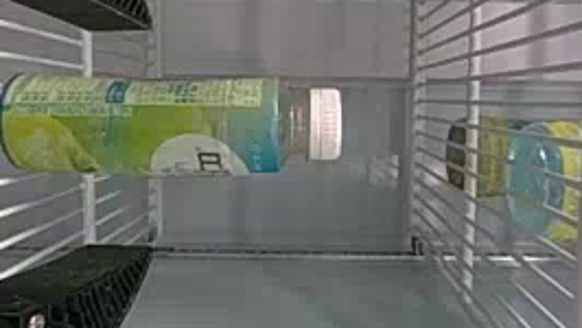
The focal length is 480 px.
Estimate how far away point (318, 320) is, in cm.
35.7
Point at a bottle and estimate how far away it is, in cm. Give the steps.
Position in the image: (208, 127)
Edges: (167, 176), (169, 82)
Size in the image = sqrt((169 - 167)**2 + (176 - 82)**2) = 94 px
True size ~ 5.2 cm
Distance from the camera = focal length * true size / size in the image = 480 * 5.2 / 94 = 26.6 cm
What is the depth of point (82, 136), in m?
0.243
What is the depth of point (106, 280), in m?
0.162
